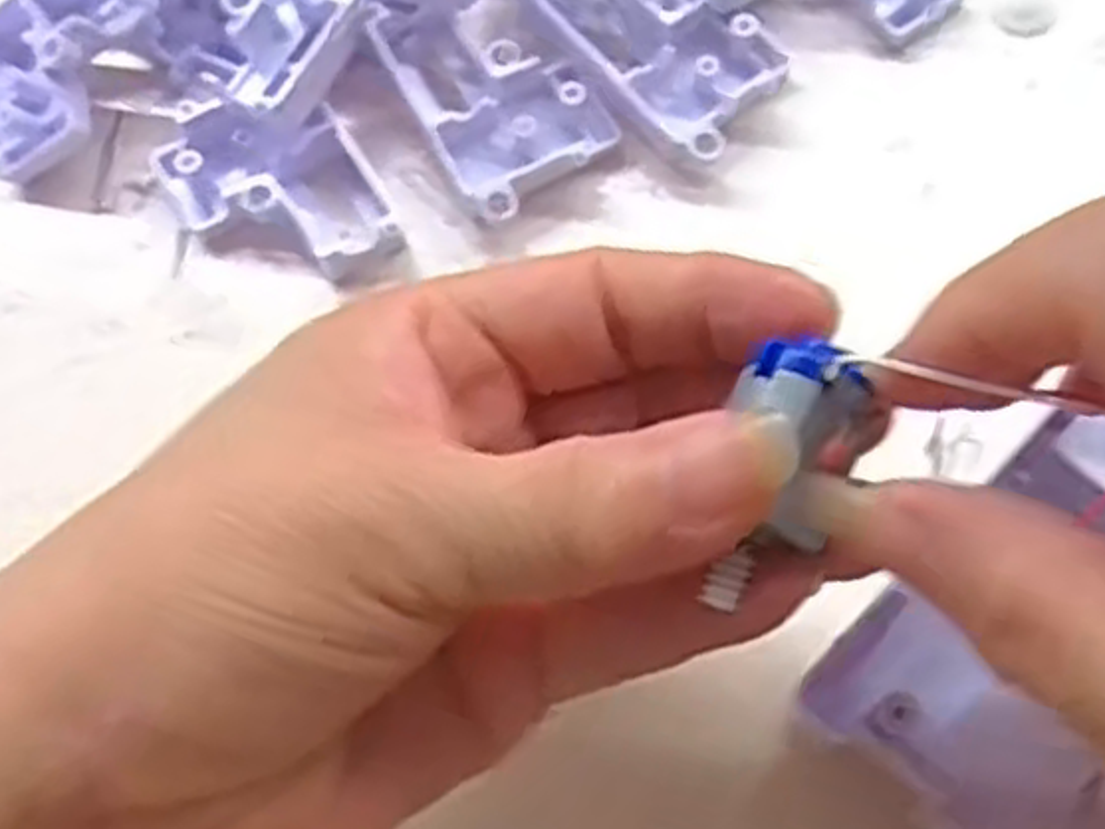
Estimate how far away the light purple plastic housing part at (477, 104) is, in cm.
28.3
